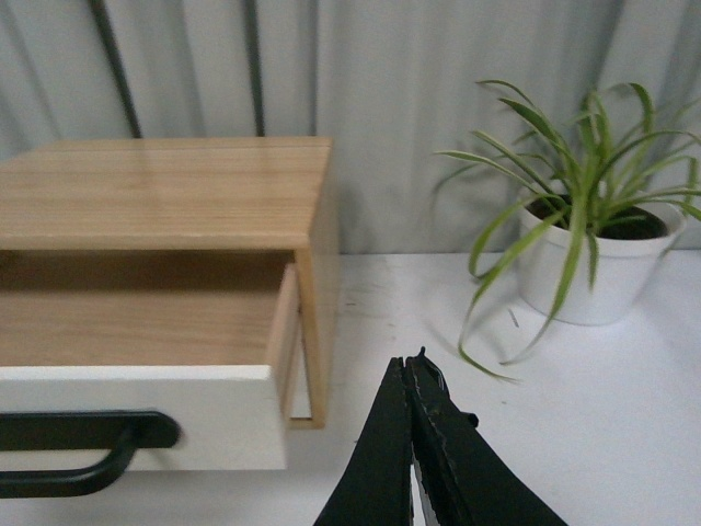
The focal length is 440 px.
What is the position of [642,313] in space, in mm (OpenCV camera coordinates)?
(382, 60, 566)

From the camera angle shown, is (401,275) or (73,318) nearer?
(73,318)

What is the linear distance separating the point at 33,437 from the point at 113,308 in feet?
0.53

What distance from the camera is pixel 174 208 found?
349 mm

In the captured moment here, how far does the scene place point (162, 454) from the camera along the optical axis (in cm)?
23.7

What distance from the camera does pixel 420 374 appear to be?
90 millimetres

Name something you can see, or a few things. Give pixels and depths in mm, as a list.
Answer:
- drawer [144, 416]: 216 mm

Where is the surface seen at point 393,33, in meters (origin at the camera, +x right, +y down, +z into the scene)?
(0.050, -0.277, 0.511)

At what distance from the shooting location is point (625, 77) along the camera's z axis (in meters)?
0.53

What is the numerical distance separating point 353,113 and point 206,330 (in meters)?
0.35

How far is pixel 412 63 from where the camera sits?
531mm

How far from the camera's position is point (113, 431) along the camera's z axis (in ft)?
0.72

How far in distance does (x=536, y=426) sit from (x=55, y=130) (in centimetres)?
67.8

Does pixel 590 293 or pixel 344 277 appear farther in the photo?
pixel 344 277

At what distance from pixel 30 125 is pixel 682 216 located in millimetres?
819

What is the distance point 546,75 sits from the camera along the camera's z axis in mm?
544

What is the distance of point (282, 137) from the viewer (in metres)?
0.53

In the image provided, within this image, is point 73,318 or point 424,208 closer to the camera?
point 73,318
